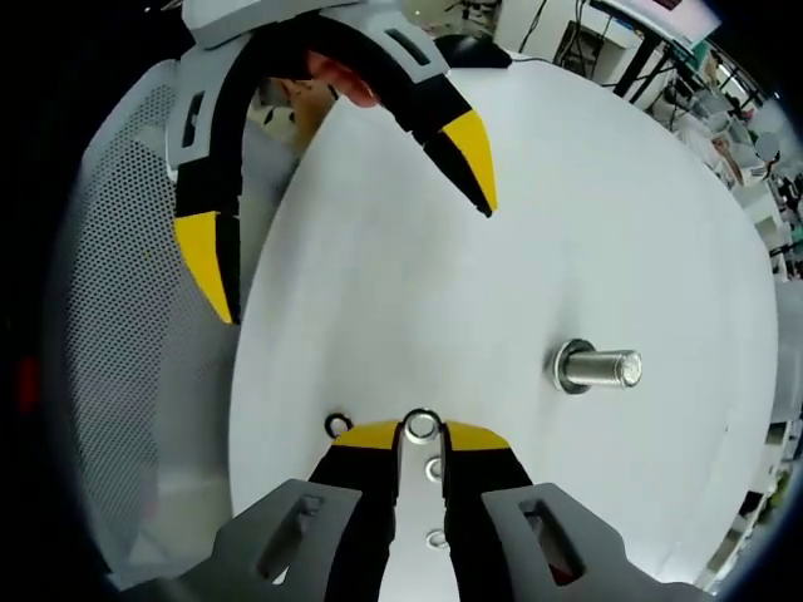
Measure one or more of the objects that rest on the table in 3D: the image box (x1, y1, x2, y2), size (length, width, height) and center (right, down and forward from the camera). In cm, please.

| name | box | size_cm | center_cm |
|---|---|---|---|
| silver metal bolt | [551, 339, 642, 394] | [3.4, 2.7, 6.8] | [10.4, 3.8, 11.9] |

